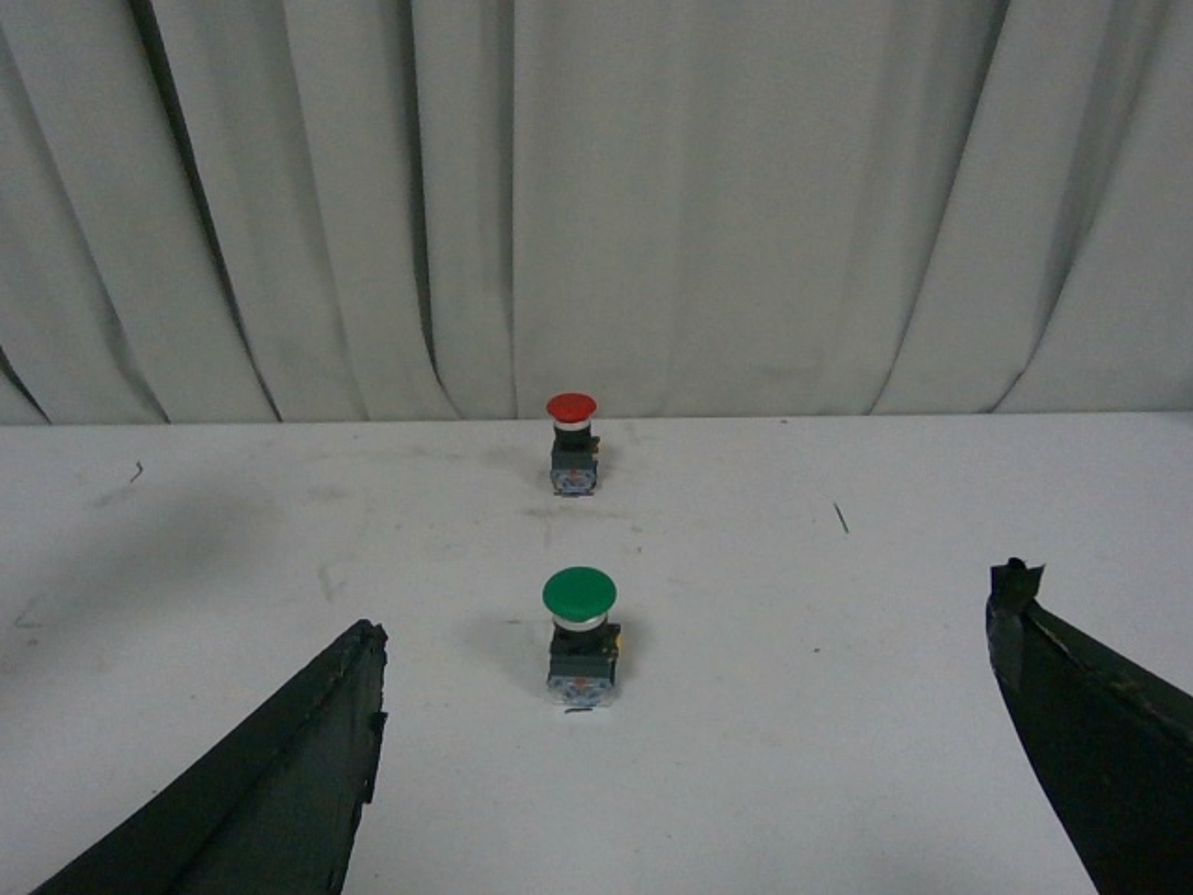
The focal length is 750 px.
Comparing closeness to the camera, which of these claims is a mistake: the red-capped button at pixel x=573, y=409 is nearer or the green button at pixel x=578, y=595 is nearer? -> The red-capped button is nearer
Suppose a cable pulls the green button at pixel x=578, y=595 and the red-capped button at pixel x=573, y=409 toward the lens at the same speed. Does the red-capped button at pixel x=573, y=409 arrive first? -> No
